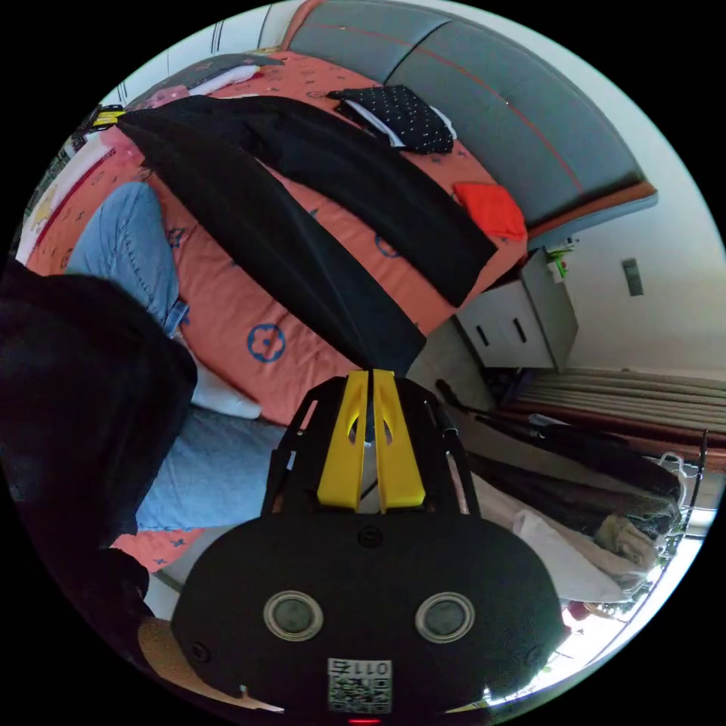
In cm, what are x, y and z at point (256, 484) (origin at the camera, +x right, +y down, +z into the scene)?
(-18.2, 19.4, 30.1)

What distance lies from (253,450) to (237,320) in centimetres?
23.5

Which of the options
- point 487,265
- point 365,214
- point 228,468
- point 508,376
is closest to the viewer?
point 228,468

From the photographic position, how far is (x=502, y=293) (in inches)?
29.49

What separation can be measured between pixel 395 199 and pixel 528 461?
2.461 ft

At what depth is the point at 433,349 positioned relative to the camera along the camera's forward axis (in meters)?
1.160

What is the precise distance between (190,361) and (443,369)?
116.6 cm

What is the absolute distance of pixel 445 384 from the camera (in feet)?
3.748

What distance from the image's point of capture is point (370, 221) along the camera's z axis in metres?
0.401

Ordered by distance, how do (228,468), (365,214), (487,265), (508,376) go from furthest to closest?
(508,376) > (487,265) > (365,214) > (228,468)

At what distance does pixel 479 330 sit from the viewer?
3.341 feet

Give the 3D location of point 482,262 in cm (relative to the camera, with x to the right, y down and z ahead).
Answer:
(32.0, -29.1, 48.5)

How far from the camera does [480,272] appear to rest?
1.668 feet

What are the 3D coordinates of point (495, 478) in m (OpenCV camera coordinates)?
(0.403, 0.335, 0.530)

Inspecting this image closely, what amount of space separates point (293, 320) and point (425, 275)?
1.001ft

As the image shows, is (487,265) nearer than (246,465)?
No

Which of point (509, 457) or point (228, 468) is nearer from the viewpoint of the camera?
point (228, 468)

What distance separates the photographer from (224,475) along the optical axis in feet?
0.894

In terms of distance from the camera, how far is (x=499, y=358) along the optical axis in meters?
1.020

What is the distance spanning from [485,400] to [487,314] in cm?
65.1

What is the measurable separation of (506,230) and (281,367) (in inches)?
30.63

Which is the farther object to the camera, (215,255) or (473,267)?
(473,267)

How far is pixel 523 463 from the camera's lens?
0.452m
